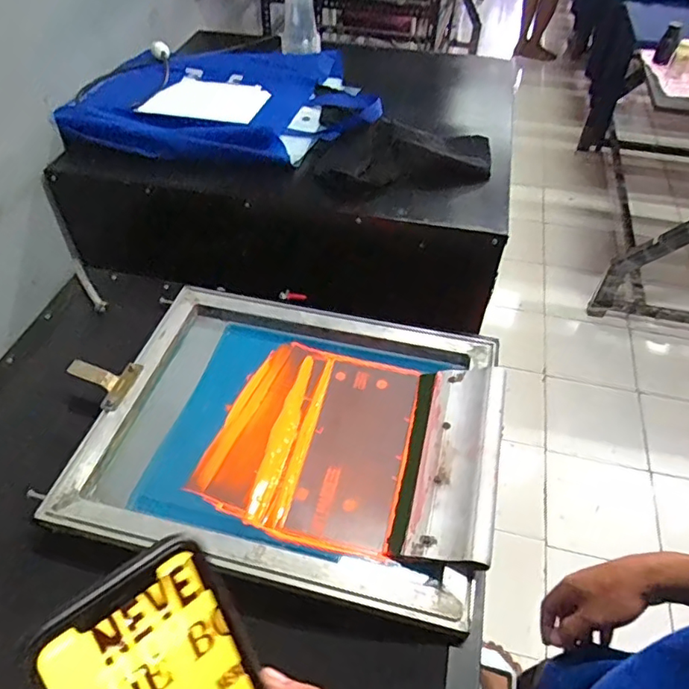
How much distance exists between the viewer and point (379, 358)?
2.808 feet

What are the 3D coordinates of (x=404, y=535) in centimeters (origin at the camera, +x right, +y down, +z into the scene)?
(7.2, 23.0, 65.3)

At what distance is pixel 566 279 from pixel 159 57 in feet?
6.053

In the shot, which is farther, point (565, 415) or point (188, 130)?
point (565, 415)

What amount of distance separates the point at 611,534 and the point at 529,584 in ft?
1.050

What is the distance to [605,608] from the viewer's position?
52.6 cm

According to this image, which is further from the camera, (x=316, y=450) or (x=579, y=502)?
(x=579, y=502)

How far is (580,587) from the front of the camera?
0.548m

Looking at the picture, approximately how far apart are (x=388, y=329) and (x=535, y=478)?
1.111 meters

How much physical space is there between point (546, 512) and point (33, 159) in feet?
5.219

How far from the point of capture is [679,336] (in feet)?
7.214

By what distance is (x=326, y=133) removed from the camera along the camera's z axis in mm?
1051

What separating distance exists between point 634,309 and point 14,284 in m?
2.120

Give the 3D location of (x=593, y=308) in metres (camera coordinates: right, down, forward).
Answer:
(0.998, -0.145, 2.178)

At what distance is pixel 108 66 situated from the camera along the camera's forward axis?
162.5 centimetres

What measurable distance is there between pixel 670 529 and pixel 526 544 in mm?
563

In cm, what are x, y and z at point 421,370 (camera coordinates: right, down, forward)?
(12.0, 4.1, 84.6)

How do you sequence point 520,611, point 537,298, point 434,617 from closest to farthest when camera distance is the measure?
point 434,617 < point 520,611 < point 537,298

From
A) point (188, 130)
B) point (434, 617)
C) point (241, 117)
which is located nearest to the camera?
point (434, 617)

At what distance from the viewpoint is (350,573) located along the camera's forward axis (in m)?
0.615

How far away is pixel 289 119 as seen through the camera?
117.1cm

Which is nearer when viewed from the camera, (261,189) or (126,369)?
(126,369)

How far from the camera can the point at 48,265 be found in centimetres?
104.3
